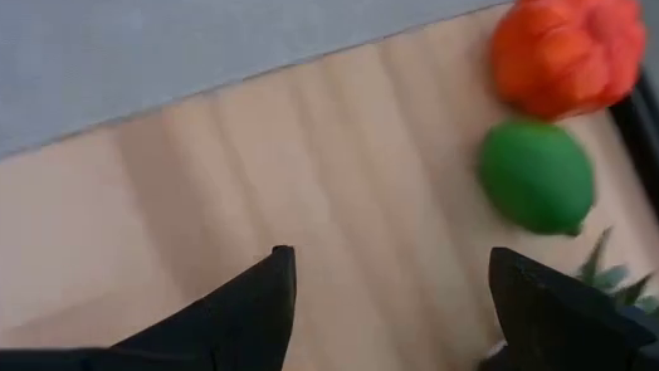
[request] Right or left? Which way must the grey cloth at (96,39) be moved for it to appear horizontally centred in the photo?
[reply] right
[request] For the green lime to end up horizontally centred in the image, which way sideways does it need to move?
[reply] left
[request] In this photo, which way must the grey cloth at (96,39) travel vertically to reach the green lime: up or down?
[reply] down
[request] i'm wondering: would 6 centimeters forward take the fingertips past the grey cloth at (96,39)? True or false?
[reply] False.
